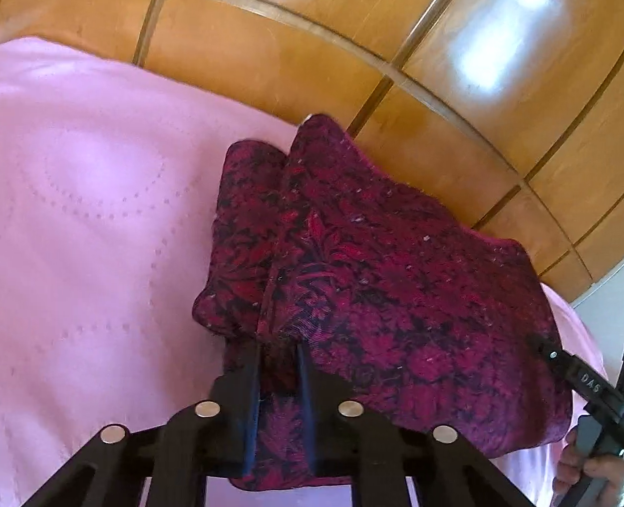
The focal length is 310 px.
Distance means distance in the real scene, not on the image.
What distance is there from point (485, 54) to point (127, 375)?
0.639m

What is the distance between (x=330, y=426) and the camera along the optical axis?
0.072 meters

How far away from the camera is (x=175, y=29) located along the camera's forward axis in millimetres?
367

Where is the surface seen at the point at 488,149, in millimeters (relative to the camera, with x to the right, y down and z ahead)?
(363, -214, 527)

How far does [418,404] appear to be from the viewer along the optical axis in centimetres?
13.4

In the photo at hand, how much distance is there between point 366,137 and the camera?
52.4 cm

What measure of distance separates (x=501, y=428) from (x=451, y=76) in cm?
52.1

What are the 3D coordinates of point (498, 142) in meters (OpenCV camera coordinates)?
(0.384, -0.228, 0.516)

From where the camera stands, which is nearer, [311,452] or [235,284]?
[311,452]

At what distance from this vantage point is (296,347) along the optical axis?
0.370 feet

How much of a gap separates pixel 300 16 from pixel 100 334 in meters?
0.491

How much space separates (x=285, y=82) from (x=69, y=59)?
1.185ft

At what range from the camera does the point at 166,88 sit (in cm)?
33.8

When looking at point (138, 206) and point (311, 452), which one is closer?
point (311, 452)

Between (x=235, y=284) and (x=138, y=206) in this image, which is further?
(x=138, y=206)

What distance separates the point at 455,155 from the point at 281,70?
1.176 feet

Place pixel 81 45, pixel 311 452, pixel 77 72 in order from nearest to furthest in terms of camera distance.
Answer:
pixel 311 452
pixel 77 72
pixel 81 45

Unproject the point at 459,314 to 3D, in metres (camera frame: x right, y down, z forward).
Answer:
(0.094, 0.036, 0.176)

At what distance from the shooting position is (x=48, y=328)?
10.8cm

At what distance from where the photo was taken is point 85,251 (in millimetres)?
148

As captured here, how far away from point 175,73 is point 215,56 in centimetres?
7.5

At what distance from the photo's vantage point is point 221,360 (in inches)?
5.93

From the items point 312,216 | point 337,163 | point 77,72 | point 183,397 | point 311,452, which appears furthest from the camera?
point 77,72
